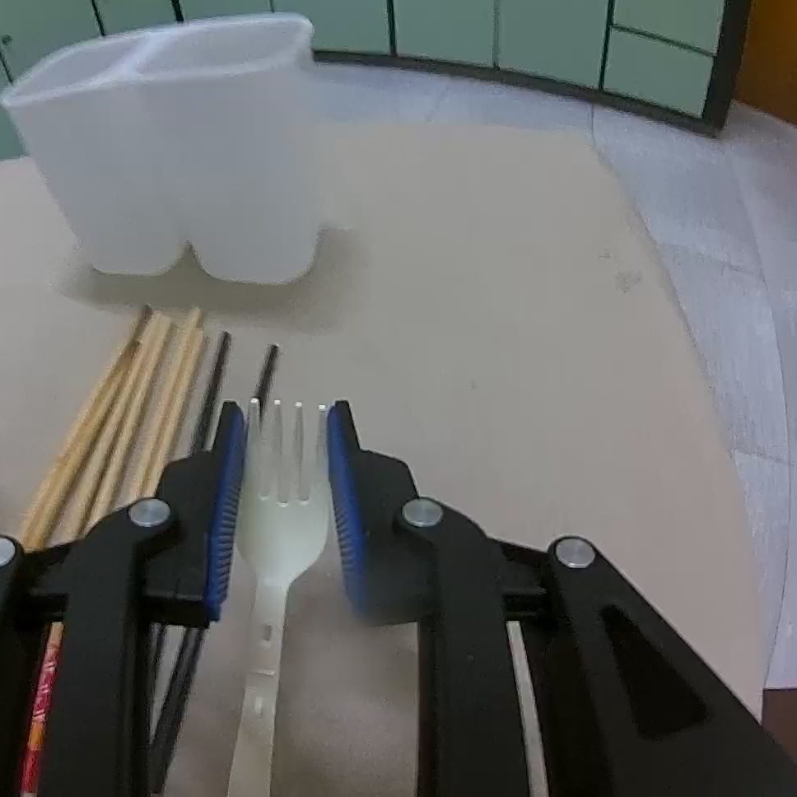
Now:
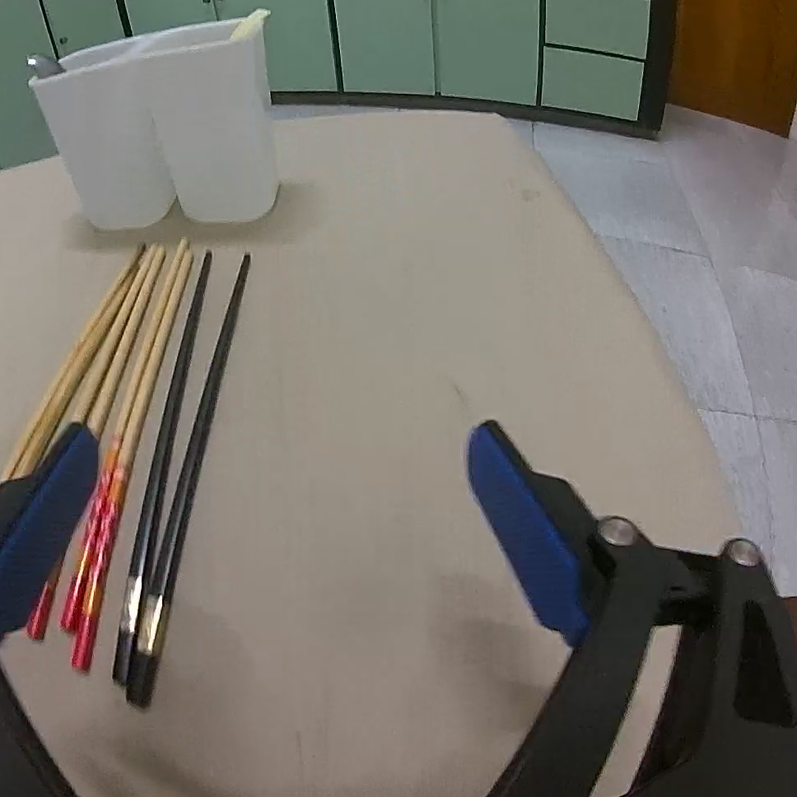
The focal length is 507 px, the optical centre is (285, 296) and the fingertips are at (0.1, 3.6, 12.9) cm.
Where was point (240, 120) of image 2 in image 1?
[267, 165]
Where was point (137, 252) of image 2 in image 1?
[139, 320]
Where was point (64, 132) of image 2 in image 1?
[49, 161]
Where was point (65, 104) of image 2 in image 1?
[47, 129]
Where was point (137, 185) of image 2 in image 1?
[142, 228]
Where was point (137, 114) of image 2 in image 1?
[138, 147]
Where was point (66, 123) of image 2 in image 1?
[50, 151]
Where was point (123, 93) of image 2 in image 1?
[120, 121]
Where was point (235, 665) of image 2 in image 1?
out of view
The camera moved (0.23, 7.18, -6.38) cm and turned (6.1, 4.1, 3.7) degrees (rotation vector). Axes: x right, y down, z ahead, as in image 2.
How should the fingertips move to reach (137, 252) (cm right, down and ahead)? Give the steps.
Same point in image 1: (139, 320)
Lens distortion: small
With the camera's turn undone = (139, 320) rotated by (-6.1, -4.1, -3.7) degrees = (101, 387)
Shift in y = 387 - 252 = 135 px
Pixels from centre = 387 - 296 = 91 px
Depth = (focal length * move down - pixels from centre * move ahead) / shift = (507 * 7.18 - 91 * (-6.38)) / 135 = (3640.26 - (-580.58)) / 135 = 4220.84 / 135 = 31.3 cm
Right of the camera: about -9.4 cm
Down from the camera: about -2.8 cm
From the fingertips = (right, down, depth) - fingertips = (-9.4, -2.8, 31.3) - (0.1, 3.6, 12.9) = (-9.5, -6.4, 18.4) cm
If I closed now, would that point be between the fingertips? no
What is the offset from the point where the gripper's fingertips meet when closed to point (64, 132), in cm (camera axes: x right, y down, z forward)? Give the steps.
Same point in image 1: (49, 161)
Lens distortion: too large to triangulate
Estimated depth: about 29.2 cm
Right of the camera: about -14.3 cm
Down from the camera: about -10.6 cm
From the fingertips = (right, down, depth) - fingertips = (-14.3, -10.6, 29.2) - (0.1, 3.6, 12.9) = (-14.4, -14.2, 16.3) cm
If I closed now, would that point be between the fingertips? no
